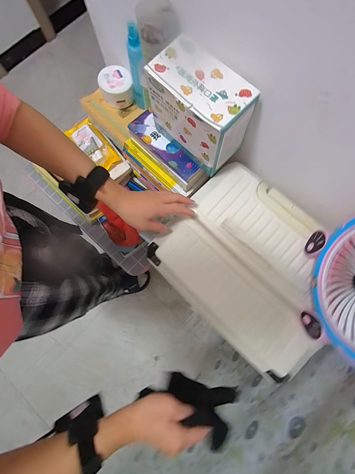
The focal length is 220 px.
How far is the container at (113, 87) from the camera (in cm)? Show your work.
Endpoints: (115, 65), (115, 108)
True span ~ 12.4 cm
Span in pixels = 108 - 65 = 43 px
Distance = focal length * true span / span in pixels = 220 * 12.4 / 43 = 63.4 cm
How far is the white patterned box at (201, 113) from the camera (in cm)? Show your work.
Endpoints: (148, 62), (240, 147)
True span ~ 25.6 cm
Span in pixels = sqrt((240 - 148)**2 + (147 - 62)**2) = 125 px
Distance = focal length * true span / span in pixels = 220 * 25.6 / 125 = 45.1 cm
